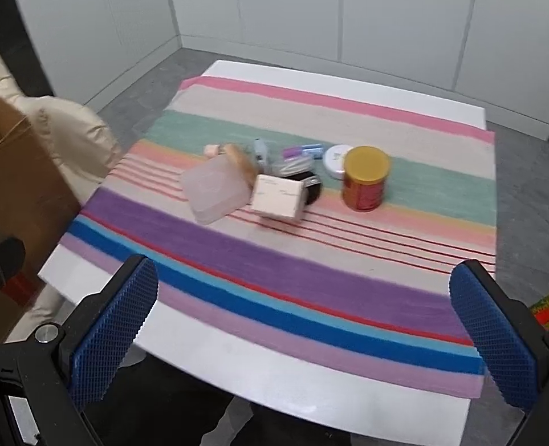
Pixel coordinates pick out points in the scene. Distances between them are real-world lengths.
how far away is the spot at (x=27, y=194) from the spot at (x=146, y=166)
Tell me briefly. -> Straight-line distance, the spot at (x=146, y=166) to the spot at (x=27, y=194): 192mm.
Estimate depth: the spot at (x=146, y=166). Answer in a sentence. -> Along the camera's viewing axis, the spot at (x=146, y=166) is 509mm out.
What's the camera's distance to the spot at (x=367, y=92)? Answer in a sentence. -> The distance between the lens and the spot at (x=367, y=92) is 566mm.
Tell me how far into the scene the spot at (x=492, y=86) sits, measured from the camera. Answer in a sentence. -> The distance from the camera to the spot at (x=492, y=86) is 1011mm.
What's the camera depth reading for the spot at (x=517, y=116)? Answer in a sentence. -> The distance between the lens and the spot at (x=517, y=116) is 1037mm.
